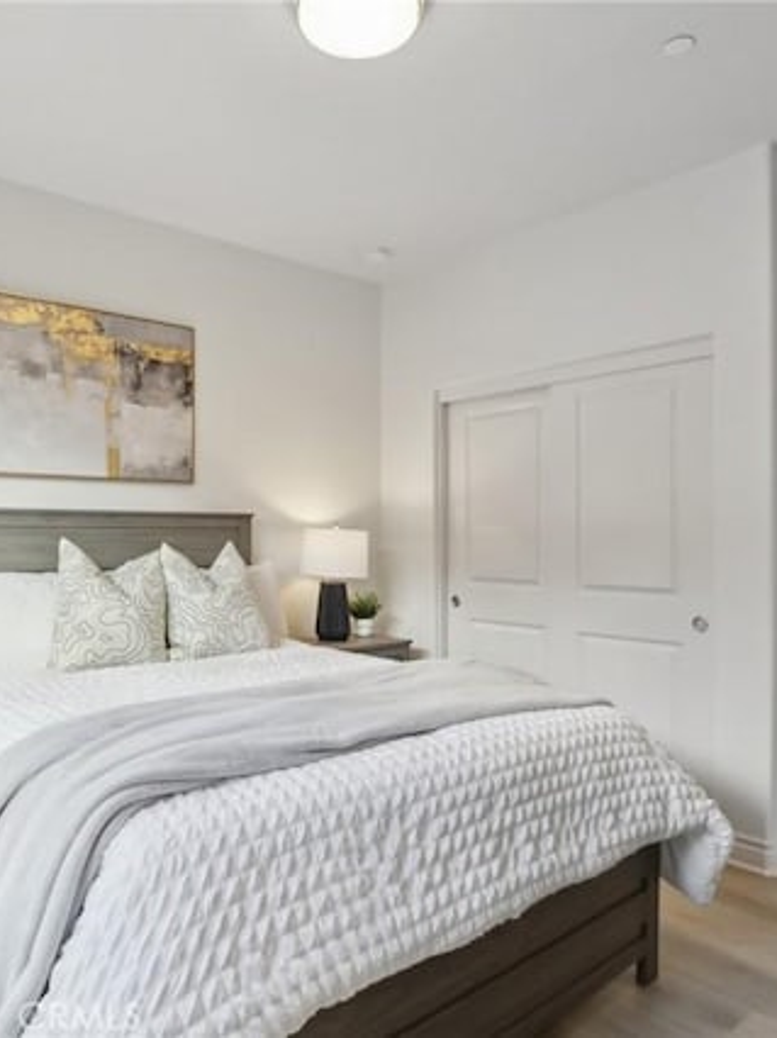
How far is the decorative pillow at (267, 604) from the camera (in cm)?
350.8
